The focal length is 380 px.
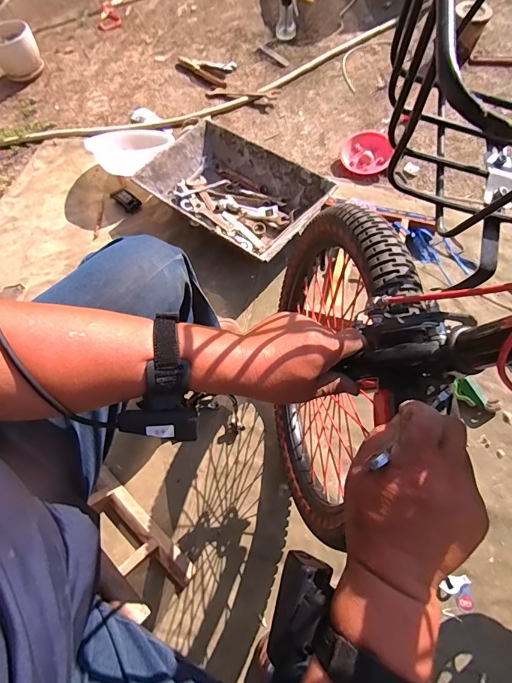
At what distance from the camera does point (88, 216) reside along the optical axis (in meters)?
1.121

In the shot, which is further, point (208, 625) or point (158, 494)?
point (158, 494)

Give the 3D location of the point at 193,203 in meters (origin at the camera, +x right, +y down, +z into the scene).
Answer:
(-0.178, -0.392, 1.066)

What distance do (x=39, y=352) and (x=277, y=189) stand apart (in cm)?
93.8

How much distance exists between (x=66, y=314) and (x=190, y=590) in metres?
0.628

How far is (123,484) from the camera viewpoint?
2.528 ft

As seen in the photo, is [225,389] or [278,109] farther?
[278,109]

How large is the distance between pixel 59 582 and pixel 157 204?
105.2 cm

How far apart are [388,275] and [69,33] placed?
6.196 feet

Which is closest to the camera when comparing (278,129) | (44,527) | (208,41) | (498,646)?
(44,527)

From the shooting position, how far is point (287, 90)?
132.2 cm

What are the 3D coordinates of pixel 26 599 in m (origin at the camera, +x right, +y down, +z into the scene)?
(-0.144, 0.161, 0.235)

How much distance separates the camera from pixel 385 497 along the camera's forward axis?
0.817ft

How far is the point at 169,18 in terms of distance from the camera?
1.517 meters

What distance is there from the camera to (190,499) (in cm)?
76.6

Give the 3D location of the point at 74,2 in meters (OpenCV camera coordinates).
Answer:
(-0.794, -1.479, 1.637)

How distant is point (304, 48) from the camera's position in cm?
139.9

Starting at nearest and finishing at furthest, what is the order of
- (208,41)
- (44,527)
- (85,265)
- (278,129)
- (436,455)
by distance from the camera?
1. (436,455)
2. (44,527)
3. (85,265)
4. (278,129)
5. (208,41)

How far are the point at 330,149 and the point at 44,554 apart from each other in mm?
1262

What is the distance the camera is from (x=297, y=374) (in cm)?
33.4

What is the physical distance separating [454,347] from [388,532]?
0.149 metres

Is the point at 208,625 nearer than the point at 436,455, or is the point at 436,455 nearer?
the point at 436,455

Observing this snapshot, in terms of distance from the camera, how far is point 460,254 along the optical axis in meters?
0.990
